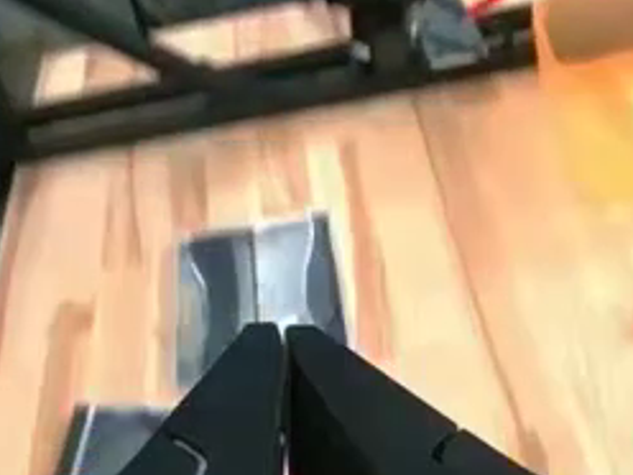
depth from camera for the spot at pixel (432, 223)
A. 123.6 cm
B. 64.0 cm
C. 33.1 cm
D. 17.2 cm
B
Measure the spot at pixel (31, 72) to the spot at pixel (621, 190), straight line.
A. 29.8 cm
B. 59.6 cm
B
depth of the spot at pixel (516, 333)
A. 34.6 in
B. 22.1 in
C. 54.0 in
B
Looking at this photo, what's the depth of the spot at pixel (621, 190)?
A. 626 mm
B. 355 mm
A
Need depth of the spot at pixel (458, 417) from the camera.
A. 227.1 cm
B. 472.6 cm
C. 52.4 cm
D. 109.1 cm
C
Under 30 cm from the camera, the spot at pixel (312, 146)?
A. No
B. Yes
A
